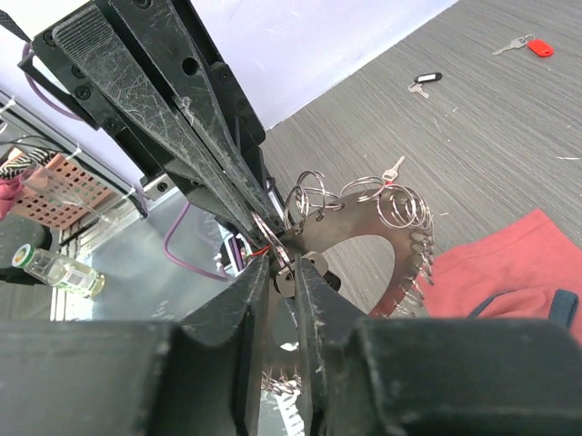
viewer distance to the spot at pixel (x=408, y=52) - 720 mm.
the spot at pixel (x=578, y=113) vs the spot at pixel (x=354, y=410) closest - The spot at pixel (x=354, y=410).
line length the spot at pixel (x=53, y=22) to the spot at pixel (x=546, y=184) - 553 mm.
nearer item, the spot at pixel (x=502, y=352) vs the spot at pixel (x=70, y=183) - The spot at pixel (x=502, y=352).
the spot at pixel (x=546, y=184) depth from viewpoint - 472 mm.
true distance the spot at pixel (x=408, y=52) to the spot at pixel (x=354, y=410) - 808 mm.
